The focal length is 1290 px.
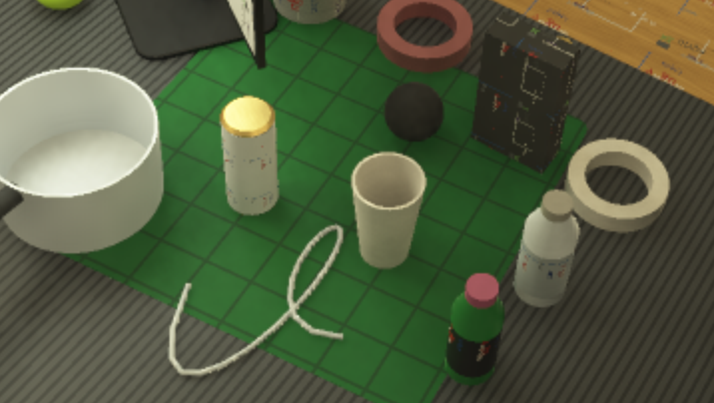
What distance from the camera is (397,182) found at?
131.7 centimetres

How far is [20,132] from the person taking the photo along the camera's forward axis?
1404 mm

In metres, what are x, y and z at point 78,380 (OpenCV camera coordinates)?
(-0.257, 0.165, 1.264)

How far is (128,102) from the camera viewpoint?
1.40 metres

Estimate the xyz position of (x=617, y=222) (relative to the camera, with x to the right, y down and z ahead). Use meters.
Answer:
(0.278, 0.023, 1.366)

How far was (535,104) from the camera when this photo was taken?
4.438 ft

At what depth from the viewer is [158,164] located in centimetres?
135.5

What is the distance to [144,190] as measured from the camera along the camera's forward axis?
52.63 inches

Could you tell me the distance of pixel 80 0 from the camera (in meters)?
1.56

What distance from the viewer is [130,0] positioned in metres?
1.56

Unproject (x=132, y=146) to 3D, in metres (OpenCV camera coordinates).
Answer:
(-0.239, -0.060, 1.434)

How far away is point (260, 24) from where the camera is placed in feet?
4.14
